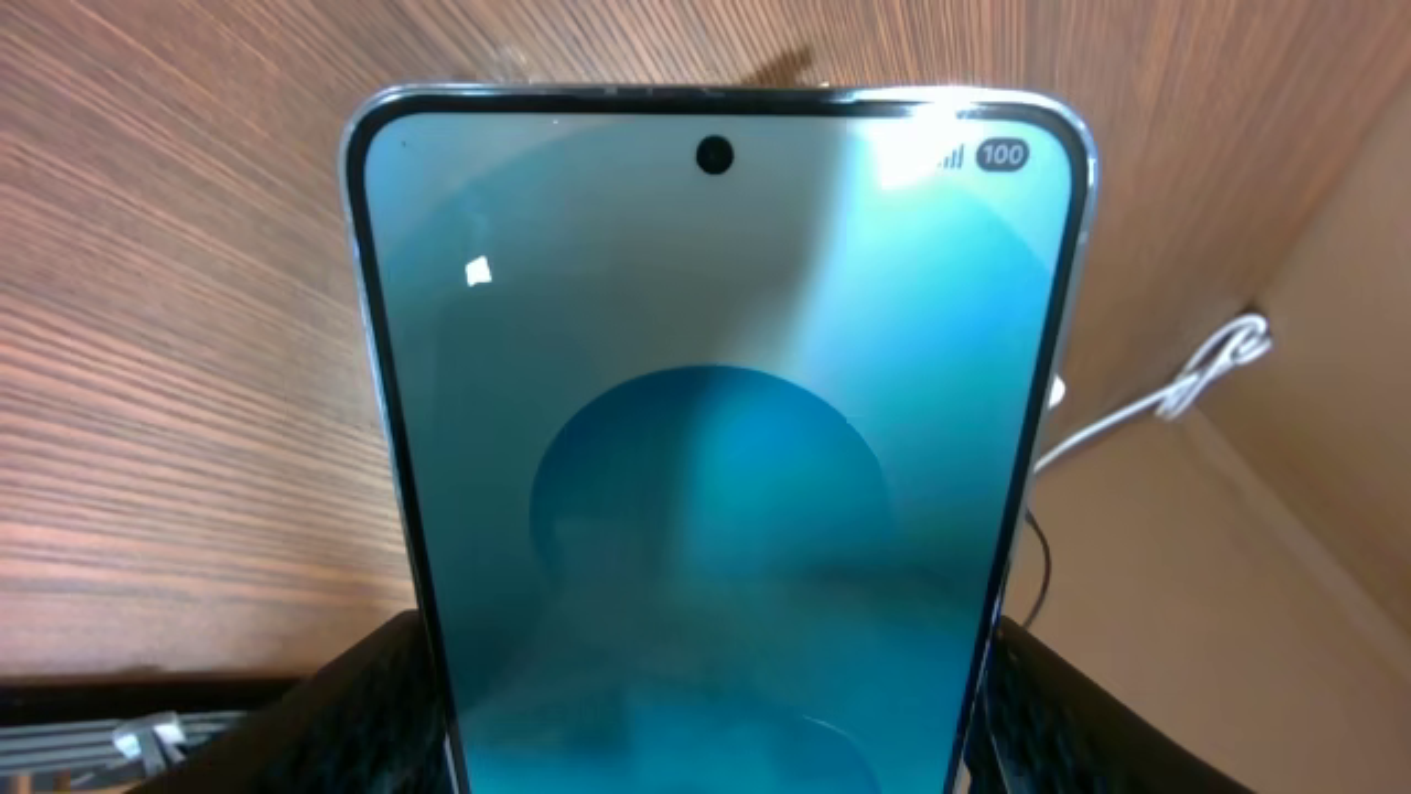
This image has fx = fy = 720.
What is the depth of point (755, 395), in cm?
7.5
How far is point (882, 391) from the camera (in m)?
0.074
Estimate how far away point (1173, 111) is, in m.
0.323
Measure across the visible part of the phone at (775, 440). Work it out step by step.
Real size ≈ 7.0 cm
Edge pixels: (389, 440), (1032, 440)
Size in the image = 1032 - 389 = 643 px
